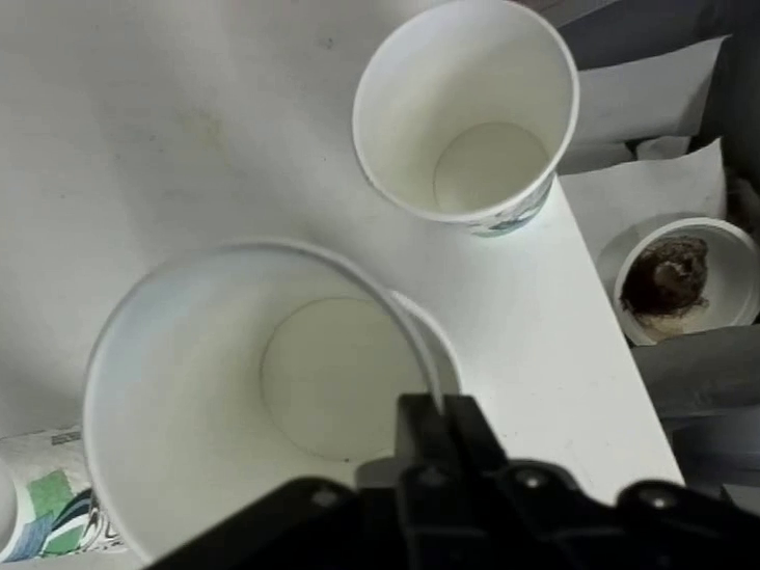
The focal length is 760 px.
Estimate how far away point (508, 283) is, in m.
0.40
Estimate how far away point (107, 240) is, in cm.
48.9
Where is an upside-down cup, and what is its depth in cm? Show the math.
Location: (41, 505)
Edges: (14, 437), (30, 559)
Size in the image = sqrt((30 - 14)^2 + (559 - 437)^2) = 123 px
True size: about 6.3 cm
Depth = focal length * true size / size in the image = 760 * 6.3 / 123 = 38.9 cm
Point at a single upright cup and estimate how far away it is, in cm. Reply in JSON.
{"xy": [467, 93], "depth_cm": 36.7}
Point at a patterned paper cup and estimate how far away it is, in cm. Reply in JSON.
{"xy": [188, 384], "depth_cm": 23.3}
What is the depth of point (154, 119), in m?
0.48
